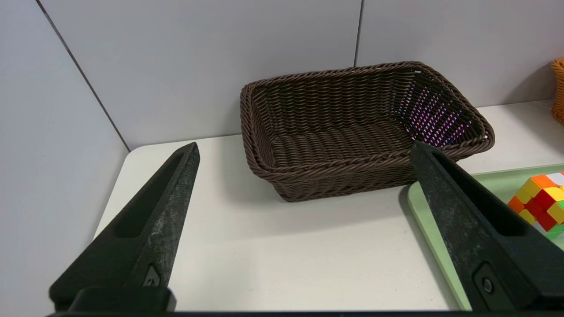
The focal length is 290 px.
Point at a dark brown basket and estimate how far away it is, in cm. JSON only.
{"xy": [352, 127], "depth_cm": 48.7}
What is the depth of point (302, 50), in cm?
42.0
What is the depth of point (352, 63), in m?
0.442
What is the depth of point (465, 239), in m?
0.082
